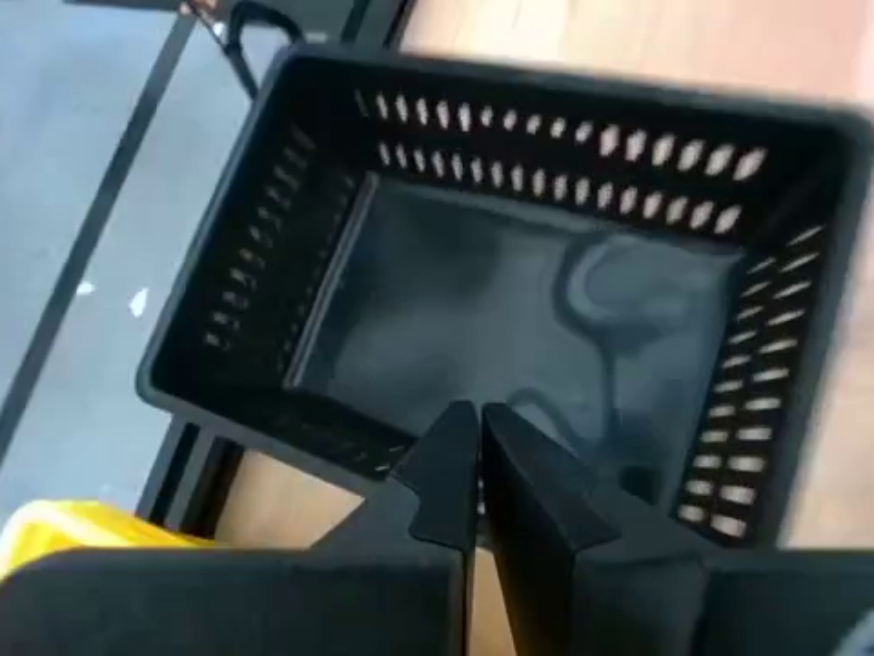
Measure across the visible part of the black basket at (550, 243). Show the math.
Actual size ≈ 15.5 cm
Opposite edges: (195, 242), (831, 333)
Size in the image = √((831 - 195)² + (333 - 242)²) = 642 px
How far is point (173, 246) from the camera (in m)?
1.32
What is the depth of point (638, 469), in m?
0.17
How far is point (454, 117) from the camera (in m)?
0.17
